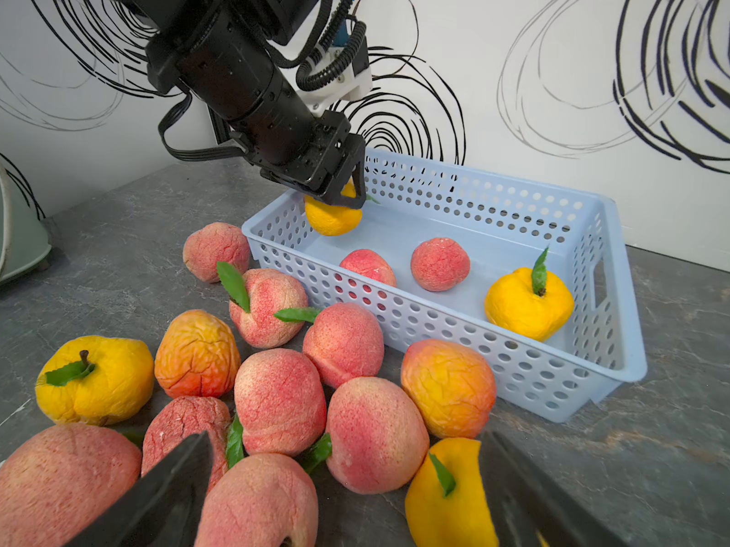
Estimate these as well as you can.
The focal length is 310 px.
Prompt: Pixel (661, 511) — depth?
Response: About 225mm.

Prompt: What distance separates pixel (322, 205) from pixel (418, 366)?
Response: About 200mm.

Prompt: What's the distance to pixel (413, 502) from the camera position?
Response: About 180mm.

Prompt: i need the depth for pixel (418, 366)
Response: About 234mm.

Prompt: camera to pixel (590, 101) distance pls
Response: About 430mm.

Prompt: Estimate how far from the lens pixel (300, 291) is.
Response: About 289mm.

